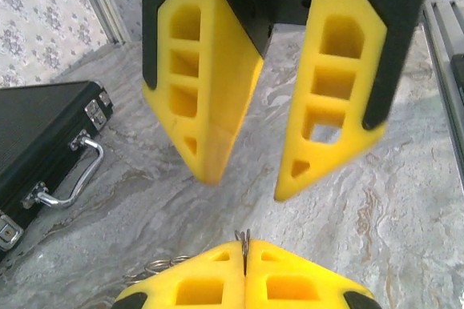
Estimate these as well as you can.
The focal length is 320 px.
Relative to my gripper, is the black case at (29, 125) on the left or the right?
left
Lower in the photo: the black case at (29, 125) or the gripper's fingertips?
The gripper's fingertips are lower in the photo.
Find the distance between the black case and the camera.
40.6cm, roughly.
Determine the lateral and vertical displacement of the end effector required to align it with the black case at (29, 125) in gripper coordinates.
It's 27.8cm left and 8.3cm down.
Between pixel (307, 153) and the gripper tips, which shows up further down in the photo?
The gripper tips are further down in the photo.
